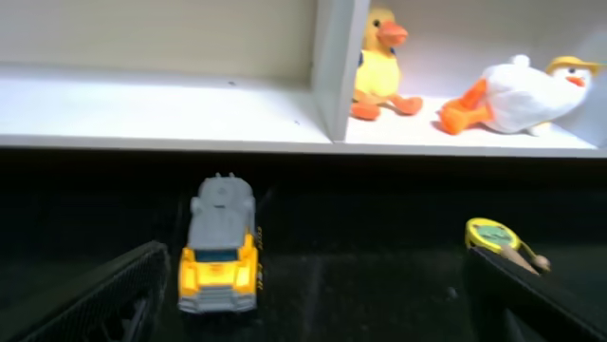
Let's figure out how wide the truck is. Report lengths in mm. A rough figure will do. about 54 millimetres
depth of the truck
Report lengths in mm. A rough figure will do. about 225 millimetres
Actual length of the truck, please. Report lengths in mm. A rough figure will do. about 108 millimetres
